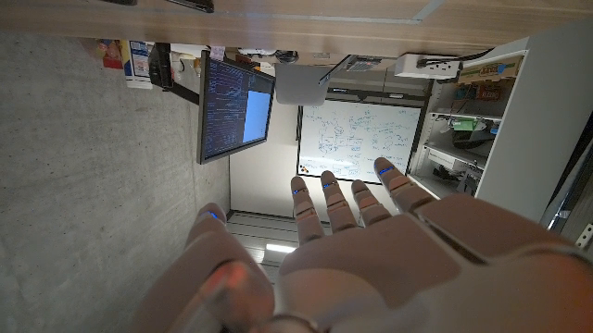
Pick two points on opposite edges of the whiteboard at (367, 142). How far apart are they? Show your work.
Real size ≈ 115.2 cm
Edge pixels: (300, 137), (411, 146)
Size in pixels = √((411 − 300)² + (146 − 137)²) = 111 px
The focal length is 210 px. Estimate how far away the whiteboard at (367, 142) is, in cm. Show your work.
Distance from the camera = focal length × real size / size in pixels = 210 × 115.2 / 111 = 217.9 cm
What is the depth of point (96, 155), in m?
1.051
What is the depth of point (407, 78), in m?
2.017
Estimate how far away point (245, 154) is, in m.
2.605
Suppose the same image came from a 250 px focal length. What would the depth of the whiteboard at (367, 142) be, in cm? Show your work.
Distance from the camera = focal length × real size / size in pixels = 250 × 115.2 / 111 = 259.5 cm
